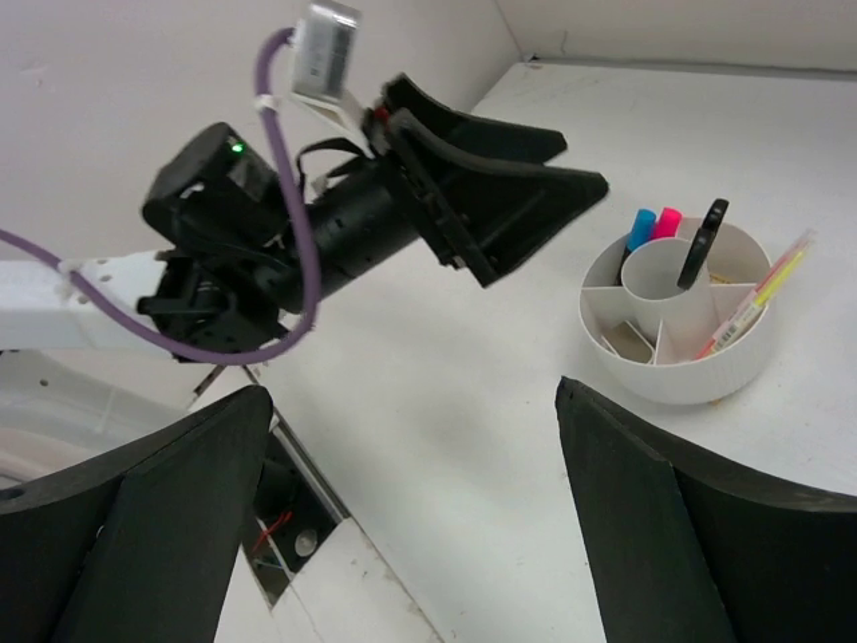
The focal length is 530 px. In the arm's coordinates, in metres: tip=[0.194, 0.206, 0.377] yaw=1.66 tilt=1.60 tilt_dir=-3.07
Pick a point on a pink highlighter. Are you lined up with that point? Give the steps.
Pink highlighter: pixel (667, 224)
Going straight down, the gripper lands at: (665, 632)
Error right in the image: about 0.105 m
Error up in the image: about 0.273 m
Image right, in the arm's axes = (cos(yaw), sin(yaw)) = (cos(1.66), sin(1.66)) = (-0.089, 0.996)
Image up, in the arm's axes = (-sin(yaw), cos(yaw)) = (-0.996, -0.089)
Move = error right * image right + error up * image up = 0.105 * (-0.089, 0.996) + 0.273 * (-0.996, -0.089) = (-0.281, 0.080) m
Target = tip + move = (0.194, 0.206) + (-0.281, 0.080) = (-0.087, 0.286) m
Distance to move = sqrt((-0.281)^2 + 0.080^2) = 0.292 m
Lined up (within 0.02 m)? 0.292 >= 0.02, so no
